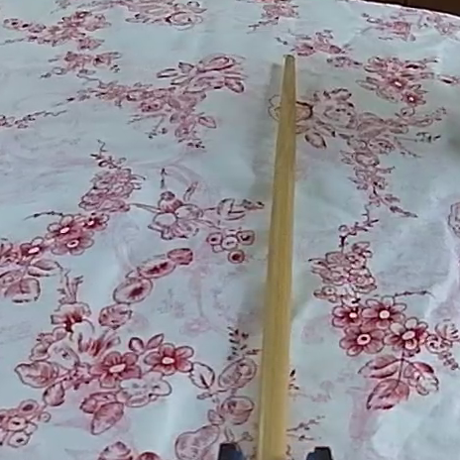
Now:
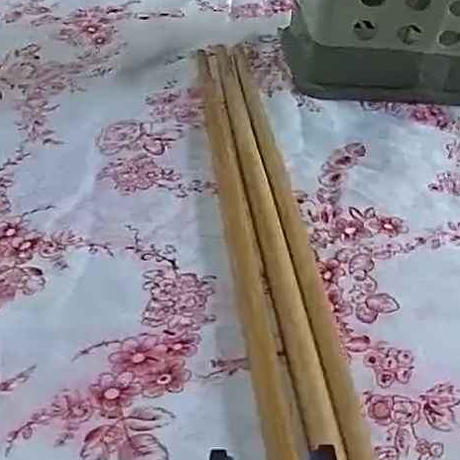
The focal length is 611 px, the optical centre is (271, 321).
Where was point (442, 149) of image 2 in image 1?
out of view
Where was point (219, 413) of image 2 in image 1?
out of view
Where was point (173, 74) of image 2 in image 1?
out of view
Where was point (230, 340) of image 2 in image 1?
out of view
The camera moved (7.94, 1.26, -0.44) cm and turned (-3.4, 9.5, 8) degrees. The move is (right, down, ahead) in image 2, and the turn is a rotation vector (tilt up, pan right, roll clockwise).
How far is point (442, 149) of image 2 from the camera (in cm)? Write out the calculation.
Same point in image 1: out of view, so can't triangulate
Depth by eye ≈ 21.4 cm
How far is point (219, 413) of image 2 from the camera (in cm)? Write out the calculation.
Same point in image 1: out of view, so can't triangulate
Depth by eye ≈ 14.2 cm
